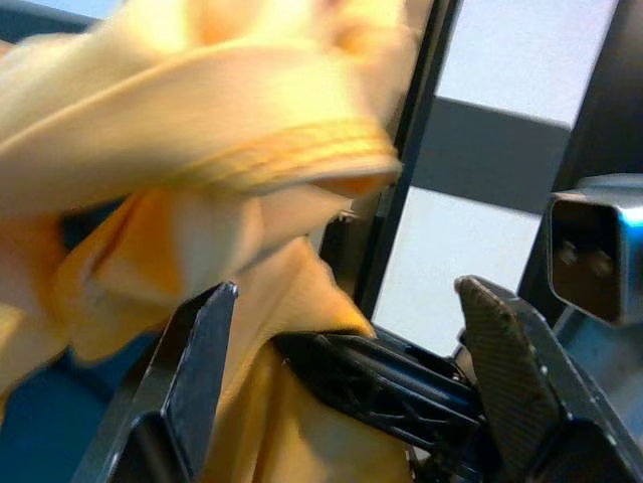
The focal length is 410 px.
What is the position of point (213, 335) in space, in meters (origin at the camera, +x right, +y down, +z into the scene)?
(-0.023, 0.020, 0.086)

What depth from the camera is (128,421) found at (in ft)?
0.208

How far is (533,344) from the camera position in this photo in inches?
2.98

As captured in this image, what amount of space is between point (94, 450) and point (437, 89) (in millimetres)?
1022

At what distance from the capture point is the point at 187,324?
80 mm

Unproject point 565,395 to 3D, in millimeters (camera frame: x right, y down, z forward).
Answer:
(41, 26, 68)

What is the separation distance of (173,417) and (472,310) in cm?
7.2

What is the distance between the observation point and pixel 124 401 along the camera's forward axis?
6.6 centimetres

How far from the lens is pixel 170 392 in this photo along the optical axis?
6.9cm

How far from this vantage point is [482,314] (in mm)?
95

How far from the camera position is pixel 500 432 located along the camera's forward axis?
0.085m

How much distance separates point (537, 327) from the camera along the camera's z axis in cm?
7.8

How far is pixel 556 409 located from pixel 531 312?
0.79 inches

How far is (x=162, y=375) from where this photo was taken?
0.071 m

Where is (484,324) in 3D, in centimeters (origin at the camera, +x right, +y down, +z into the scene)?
(3.7, 1.9, 9.4)
